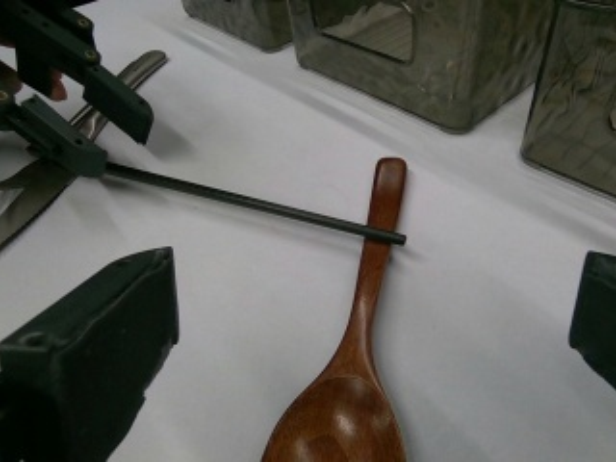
In this image, the depth of the brown wooden spoon @ (x=357, y=368) is roughly 13.2 cm.
Measured from the camera, the farther of point (x=149, y=27) and point (x=372, y=226) is point (x=149, y=27).
Point (x=266, y=308) and point (x=230, y=66) sit about 22.9 cm from each other.
A straight line from point (x=293, y=56) to the brown wooden spoon @ (x=357, y=368) would be 26.3 cm long.
Going straight from point (x=372, y=226) to point (x=447, y=335) covers 5.8 cm.
The distance from the camera to point (x=218, y=110) comes out to 28.4 cm.
For point (x=266, y=308) versus point (x=293, y=56), the deeper object is point (x=293, y=56).
Seen from the camera, point (x=230, y=66) lies at a depth of 32.8 cm.
